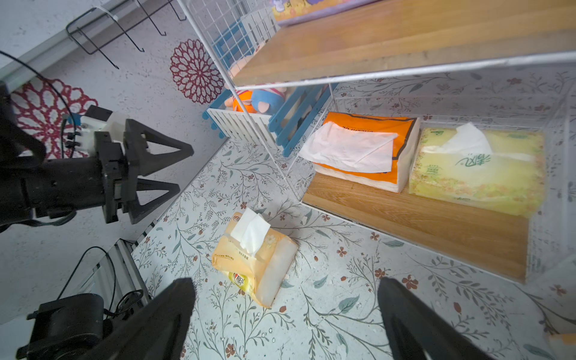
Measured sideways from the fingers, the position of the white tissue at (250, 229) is 53 mm to the left.
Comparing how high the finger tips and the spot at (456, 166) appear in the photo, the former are lower.
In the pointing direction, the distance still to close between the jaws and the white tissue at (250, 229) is 171 mm.
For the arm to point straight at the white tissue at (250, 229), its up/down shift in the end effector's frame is 110 mm down.
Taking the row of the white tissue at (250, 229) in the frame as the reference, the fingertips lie below it.
